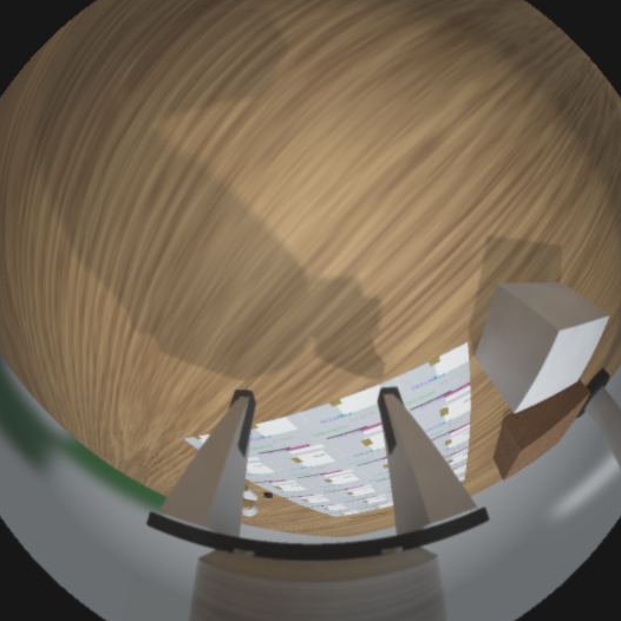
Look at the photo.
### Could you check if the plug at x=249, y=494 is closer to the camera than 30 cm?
yes

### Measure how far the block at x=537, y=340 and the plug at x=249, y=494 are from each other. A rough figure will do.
About 28 cm.

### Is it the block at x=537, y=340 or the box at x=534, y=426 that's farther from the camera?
I think the box.

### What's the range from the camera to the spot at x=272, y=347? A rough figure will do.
The camera is 10 cm from the spot at x=272, y=347.

